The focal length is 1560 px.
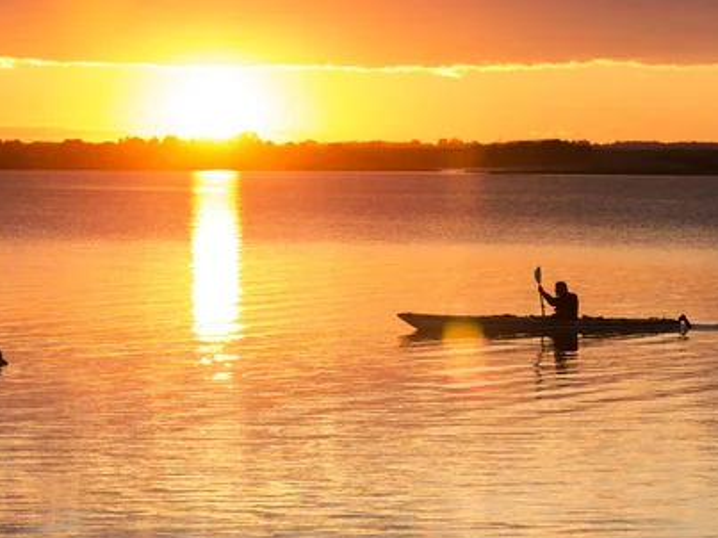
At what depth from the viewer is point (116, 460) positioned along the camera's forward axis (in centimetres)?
2822

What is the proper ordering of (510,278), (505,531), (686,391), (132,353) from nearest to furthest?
(505,531)
(686,391)
(132,353)
(510,278)

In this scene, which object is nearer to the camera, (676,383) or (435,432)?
(435,432)

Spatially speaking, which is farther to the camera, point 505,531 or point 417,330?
point 417,330

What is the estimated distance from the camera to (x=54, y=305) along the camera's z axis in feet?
198

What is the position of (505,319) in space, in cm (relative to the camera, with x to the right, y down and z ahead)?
(479, 167, 5135)

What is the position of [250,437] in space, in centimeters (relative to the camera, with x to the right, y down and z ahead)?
(-213, 330, 3067)

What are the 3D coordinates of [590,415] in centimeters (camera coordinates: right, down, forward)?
(494, 313, 3341)

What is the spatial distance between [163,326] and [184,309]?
719 centimetres

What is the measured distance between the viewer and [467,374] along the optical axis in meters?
41.0

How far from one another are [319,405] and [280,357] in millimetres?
9440

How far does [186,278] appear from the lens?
77.0 m

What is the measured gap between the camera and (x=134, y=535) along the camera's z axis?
22.2 metres

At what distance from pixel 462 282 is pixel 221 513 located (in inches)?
2111

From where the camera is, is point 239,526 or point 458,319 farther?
point 458,319

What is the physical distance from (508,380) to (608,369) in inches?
145

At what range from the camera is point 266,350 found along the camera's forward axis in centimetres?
4638

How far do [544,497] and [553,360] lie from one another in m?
20.0

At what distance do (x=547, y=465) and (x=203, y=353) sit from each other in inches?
776

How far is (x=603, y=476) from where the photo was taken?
26.4 meters

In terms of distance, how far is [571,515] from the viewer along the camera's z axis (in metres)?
23.3

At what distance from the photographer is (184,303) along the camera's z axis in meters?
62.8

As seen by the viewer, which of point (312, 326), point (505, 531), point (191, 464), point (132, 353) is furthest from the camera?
point (312, 326)
